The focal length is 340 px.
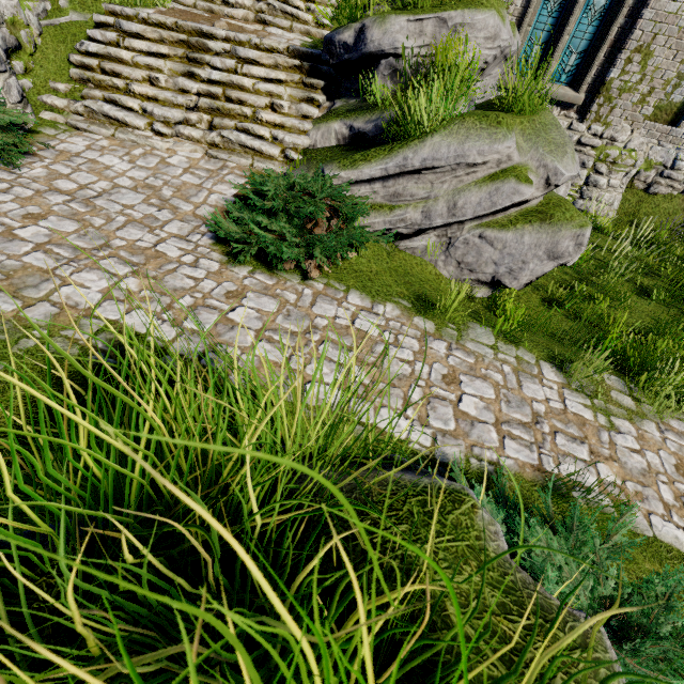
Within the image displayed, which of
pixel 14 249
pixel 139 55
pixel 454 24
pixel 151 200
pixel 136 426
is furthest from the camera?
pixel 139 55

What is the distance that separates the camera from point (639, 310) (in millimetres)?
7012

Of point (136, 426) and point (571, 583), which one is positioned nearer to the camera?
point (136, 426)

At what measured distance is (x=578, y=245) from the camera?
5559 millimetres

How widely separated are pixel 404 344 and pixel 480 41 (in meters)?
5.74

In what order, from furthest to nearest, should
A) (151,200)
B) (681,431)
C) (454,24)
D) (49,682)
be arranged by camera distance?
(454,24) → (151,200) → (681,431) → (49,682)

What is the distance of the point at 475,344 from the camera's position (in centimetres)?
461

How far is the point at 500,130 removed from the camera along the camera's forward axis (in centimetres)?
491

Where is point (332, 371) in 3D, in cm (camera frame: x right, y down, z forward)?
(-10, 32, 367)

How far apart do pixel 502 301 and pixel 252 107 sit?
19.7 feet

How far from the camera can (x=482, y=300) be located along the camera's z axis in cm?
601

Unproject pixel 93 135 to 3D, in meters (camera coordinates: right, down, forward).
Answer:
(-4.44, -3.70, 6.12)

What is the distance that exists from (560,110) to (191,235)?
10.9 metres

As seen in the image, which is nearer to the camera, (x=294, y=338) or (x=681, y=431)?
(x=294, y=338)

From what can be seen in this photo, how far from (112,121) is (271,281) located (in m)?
4.88

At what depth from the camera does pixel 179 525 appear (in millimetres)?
840

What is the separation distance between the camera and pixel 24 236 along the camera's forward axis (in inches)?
158

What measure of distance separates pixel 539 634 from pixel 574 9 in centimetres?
1277

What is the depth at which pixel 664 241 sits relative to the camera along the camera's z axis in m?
9.72

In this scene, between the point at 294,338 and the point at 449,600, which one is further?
the point at 294,338

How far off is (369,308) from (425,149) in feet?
8.13

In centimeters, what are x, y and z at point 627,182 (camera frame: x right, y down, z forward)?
(842, -471, 1008)

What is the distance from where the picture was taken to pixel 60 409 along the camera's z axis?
873mm
